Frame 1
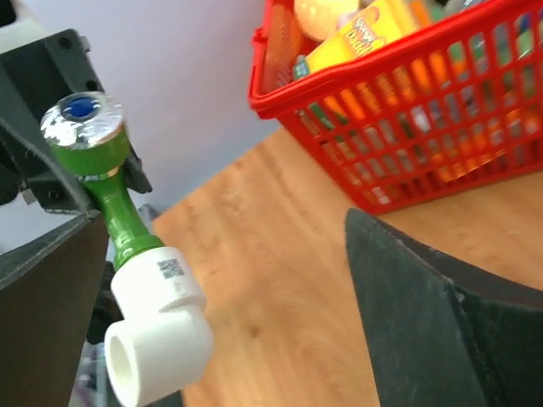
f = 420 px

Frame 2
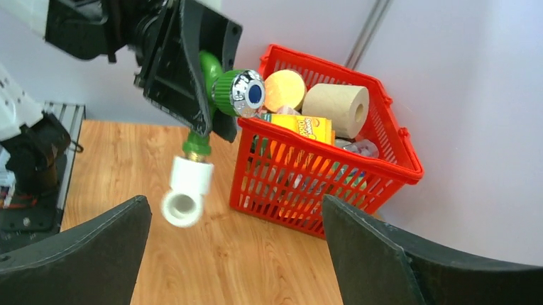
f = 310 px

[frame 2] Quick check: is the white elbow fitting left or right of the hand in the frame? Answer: Left
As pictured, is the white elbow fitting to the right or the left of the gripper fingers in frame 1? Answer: Left
